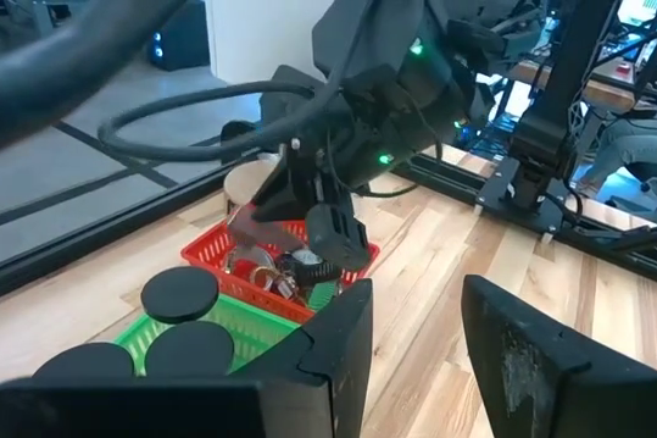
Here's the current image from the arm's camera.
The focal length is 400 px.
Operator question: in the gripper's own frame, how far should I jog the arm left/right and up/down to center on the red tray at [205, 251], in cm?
left 18.0 centimetres; down 9.6 centimetres

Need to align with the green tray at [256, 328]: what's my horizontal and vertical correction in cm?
left 11.3 centimetres; down 13.1 centimetres

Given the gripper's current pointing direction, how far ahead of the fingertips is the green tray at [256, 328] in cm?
16.9 centimetres

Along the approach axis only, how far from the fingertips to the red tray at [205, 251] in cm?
24.2 centimetres

